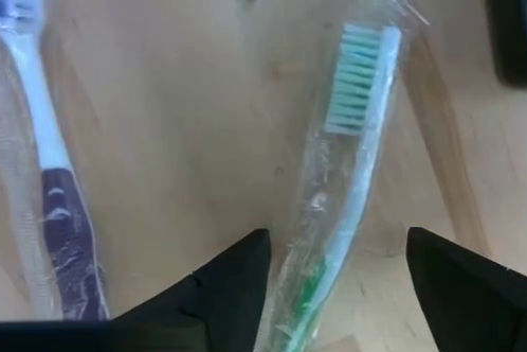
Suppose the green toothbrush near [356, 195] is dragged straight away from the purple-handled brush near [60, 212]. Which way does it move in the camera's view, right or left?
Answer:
Right
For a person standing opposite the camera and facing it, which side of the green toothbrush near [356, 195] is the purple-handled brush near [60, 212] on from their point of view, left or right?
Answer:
Right
